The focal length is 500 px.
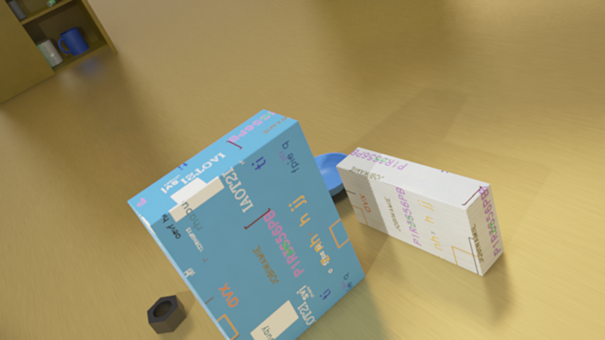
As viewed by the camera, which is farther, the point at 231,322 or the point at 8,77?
the point at 8,77

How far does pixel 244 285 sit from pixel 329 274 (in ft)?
0.321

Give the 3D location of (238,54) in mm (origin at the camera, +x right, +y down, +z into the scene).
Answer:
(-174, -315, 1361)

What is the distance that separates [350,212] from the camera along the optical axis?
0.639 m

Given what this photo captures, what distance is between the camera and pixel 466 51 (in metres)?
0.882

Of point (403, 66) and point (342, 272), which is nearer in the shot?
point (342, 272)

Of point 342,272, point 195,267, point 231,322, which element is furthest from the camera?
point 342,272

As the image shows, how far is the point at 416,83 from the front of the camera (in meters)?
0.852

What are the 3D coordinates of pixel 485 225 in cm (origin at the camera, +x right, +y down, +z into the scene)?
(17.2, 5.2, 46.8)

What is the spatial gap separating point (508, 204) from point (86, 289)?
0.579m

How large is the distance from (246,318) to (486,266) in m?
0.236

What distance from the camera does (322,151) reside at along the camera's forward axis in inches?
30.97

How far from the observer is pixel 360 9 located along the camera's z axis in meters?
1.290

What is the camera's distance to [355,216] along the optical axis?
0.629 m

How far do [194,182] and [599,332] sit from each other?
0.350 metres

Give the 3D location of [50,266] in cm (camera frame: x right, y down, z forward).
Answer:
(-40.6, 15.6, 80.6)

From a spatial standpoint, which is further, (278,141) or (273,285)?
(273,285)

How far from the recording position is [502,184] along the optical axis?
579mm

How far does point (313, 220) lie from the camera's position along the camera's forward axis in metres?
0.478

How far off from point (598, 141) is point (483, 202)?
225 millimetres

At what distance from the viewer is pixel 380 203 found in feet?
1.801

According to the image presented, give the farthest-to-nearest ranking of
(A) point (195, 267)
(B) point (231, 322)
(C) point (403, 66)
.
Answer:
1. (C) point (403, 66)
2. (B) point (231, 322)
3. (A) point (195, 267)

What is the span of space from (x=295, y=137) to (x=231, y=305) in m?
0.161
